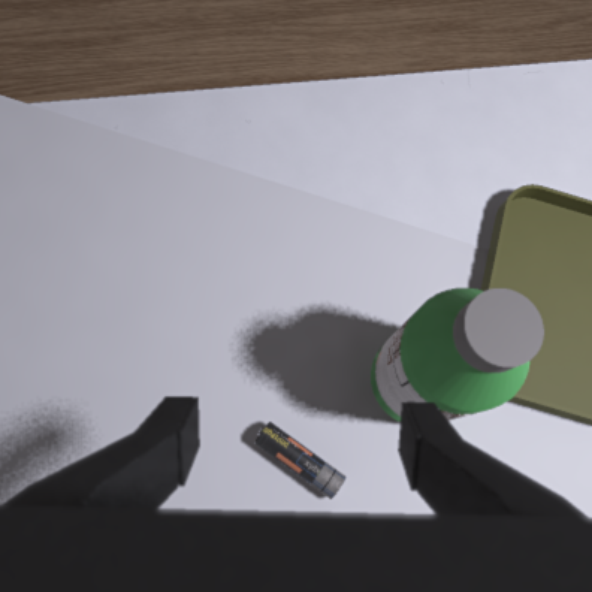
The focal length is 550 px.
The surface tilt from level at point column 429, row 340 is 59°.
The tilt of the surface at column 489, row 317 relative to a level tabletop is 0°.
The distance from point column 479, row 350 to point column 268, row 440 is 5 inches.
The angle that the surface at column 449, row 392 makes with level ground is 59°.
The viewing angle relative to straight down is 18°.
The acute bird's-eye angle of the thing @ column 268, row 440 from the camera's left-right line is 36°.
